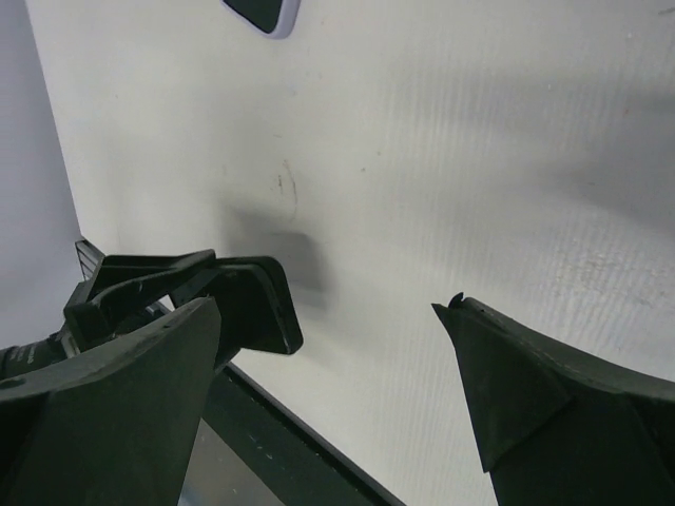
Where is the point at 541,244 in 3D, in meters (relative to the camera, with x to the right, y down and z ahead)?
(0.099, -0.006, 0.200)

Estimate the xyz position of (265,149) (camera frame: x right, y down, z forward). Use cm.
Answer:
(-5.8, -8.4, 32.3)

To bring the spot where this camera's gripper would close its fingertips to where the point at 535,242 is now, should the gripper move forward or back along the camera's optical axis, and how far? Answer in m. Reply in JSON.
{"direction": "forward", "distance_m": 0.052}

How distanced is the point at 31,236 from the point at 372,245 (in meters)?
0.767

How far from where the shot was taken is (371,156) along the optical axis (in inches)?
10.04

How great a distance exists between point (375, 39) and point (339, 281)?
0.162m

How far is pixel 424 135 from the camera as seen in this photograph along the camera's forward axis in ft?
0.741

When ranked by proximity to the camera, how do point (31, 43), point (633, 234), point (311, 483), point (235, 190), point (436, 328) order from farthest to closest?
point (31, 43)
point (311, 483)
point (235, 190)
point (436, 328)
point (633, 234)

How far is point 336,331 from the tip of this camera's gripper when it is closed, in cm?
18.1

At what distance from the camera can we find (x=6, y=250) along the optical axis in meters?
0.737

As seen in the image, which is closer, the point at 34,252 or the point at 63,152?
the point at 63,152

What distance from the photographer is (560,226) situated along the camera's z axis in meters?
0.191

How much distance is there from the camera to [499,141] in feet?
0.656

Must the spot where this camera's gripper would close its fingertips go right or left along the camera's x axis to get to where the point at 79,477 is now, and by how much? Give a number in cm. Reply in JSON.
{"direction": "left", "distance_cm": 4.3}

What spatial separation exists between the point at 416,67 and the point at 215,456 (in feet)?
1.988

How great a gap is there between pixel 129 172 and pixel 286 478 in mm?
422

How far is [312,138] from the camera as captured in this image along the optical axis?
0.285 metres

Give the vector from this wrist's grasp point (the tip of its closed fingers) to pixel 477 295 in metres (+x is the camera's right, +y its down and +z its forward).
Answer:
(0.079, 0.005, 0.082)

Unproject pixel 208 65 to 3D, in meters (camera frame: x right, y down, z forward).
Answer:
(-0.110, -0.160, 0.343)

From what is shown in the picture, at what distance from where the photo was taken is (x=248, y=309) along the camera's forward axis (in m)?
0.302

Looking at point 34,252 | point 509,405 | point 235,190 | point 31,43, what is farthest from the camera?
point 34,252

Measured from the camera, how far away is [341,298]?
0.311 metres

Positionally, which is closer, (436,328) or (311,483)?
(436,328)

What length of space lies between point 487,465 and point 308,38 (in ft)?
0.837

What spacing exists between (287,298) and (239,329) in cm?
6.0

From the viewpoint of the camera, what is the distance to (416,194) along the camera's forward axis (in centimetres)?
24.1

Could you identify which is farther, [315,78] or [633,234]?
[315,78]
